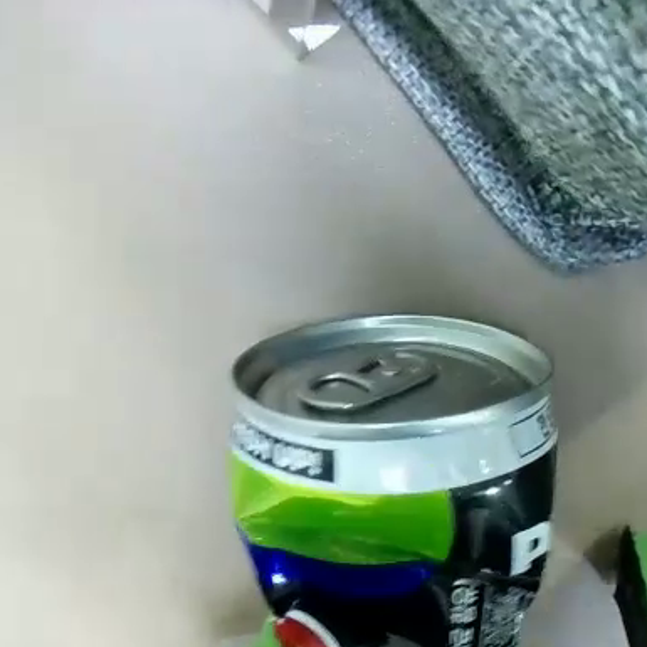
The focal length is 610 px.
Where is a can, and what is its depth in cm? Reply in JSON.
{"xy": [394, 437], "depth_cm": 7.2}
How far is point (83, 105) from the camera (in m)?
0.108
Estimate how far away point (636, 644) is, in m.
0.115
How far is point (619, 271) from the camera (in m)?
0.115
